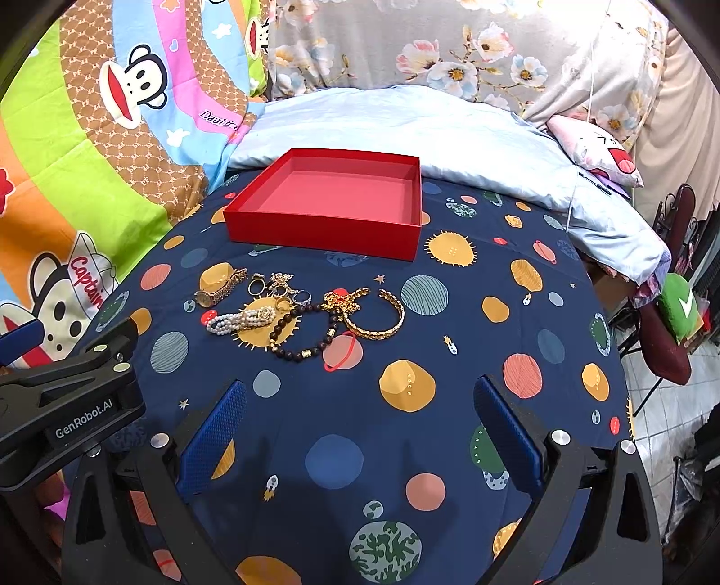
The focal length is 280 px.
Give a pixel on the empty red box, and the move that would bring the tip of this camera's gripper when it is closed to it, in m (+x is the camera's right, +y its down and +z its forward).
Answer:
[333,203], offset (-0.044, -0.189, 0.277)

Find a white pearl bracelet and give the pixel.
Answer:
[234,321]

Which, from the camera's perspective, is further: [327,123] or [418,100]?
[418,100]

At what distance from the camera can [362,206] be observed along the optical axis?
1.313ft

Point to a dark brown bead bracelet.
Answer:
(293, 347)

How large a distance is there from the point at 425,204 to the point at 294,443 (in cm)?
37.9

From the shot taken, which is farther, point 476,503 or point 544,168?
point 544,168

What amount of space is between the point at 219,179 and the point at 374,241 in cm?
38.6

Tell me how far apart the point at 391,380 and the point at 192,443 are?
18.0 centimetres

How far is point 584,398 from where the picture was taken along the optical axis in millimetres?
207

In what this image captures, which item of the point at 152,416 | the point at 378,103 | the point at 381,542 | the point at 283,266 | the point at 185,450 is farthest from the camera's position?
the point at 378,103

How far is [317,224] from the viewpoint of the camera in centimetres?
29.9

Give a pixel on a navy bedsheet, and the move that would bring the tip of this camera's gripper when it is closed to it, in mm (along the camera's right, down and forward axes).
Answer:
(360, 405), offset (-2, 45, 82)

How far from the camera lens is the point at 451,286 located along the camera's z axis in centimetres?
29.8

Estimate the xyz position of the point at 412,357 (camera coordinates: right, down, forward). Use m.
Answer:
(0.045, 0.048, 0.241)

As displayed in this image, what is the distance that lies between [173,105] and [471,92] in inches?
44.01

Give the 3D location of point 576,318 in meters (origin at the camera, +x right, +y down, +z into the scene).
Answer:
(0.271, 0.020, 0.276)

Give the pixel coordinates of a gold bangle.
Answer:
(378, 322)

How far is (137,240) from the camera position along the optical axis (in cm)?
31.5

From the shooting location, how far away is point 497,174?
1.522 feet

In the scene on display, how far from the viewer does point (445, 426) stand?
0.654ft

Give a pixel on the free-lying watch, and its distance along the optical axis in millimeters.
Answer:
(221, 286), 288 millimeters

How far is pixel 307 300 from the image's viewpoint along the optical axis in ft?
0.91
